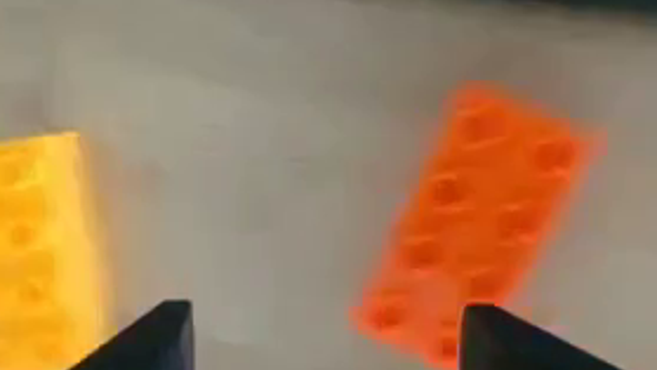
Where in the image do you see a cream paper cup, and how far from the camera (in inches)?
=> not in this picture
If I'm looking through this camera, how far away is the spot at pixel (55, 97)?
=> about 8.1 inches
Estimate the real-world distance between the spot at pixel (48, 349) and the spot at pixel (446, 203).
=> about 4.4 inches
Locate an orange-red block with one point.
=> (474, 222)
